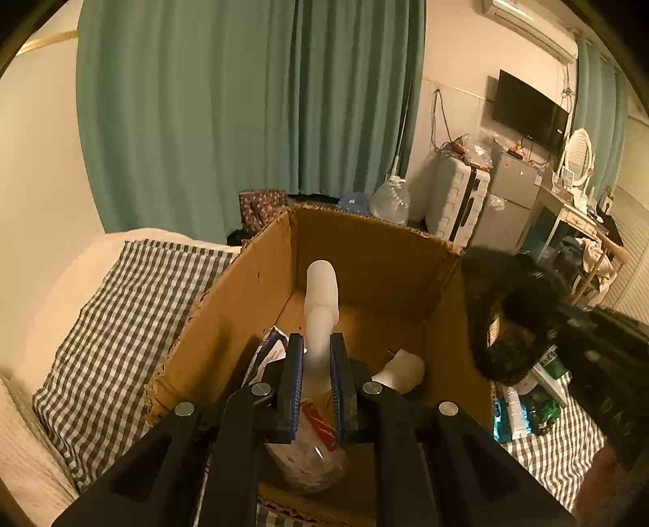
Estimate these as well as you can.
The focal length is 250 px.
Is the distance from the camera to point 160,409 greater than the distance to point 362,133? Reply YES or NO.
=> NO.
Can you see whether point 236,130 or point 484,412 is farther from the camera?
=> The farther one is point 236,130.
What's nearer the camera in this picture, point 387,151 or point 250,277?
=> Point 250,277, I think.
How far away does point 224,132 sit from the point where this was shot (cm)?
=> Looks like 98.2 cm.
